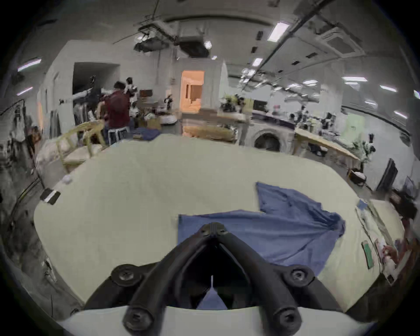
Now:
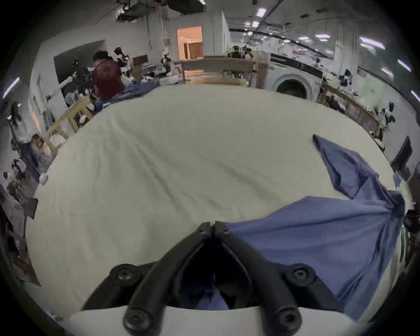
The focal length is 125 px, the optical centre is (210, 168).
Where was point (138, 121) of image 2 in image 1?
[152, 165]
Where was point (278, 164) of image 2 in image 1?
[237, 202]
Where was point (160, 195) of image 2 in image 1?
[173, 212]
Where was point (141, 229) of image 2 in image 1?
[162, 227]
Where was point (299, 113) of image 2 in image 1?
[265, 166]
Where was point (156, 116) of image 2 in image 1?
[164, 163]
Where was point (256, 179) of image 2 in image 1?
[222, 208]
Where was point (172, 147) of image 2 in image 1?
[178, 188]
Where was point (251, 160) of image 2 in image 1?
[221, 199]
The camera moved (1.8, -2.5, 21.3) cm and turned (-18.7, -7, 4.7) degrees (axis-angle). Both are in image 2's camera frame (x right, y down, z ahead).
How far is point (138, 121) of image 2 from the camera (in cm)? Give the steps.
In image 1: (152, 165)
Lens distortion: too large to triangulate
Depth by eye: about 35.8 cm
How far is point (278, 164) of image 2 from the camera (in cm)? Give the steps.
In image 1: (237, 202)
Lens distortion: too large to triangulate
Depth by eye: about 23.1 cm
